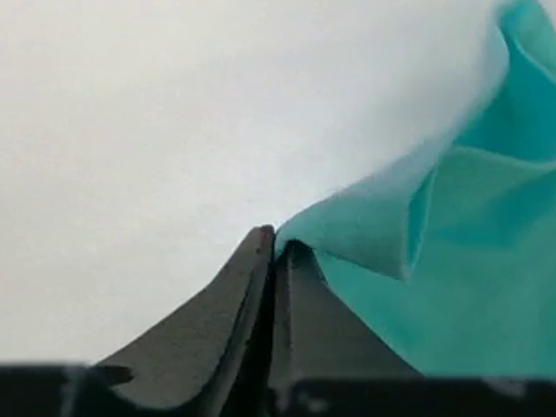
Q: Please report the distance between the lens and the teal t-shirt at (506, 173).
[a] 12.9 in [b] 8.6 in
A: [b]
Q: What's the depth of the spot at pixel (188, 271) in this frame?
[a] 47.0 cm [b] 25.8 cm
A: [b]
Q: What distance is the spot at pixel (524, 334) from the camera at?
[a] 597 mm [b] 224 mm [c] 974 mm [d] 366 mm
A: [b]
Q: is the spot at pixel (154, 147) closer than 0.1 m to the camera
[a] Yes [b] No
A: [b]
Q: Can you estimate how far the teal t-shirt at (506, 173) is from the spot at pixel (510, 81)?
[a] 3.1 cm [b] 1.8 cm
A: [a]
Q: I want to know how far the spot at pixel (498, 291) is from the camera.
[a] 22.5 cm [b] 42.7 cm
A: [a]
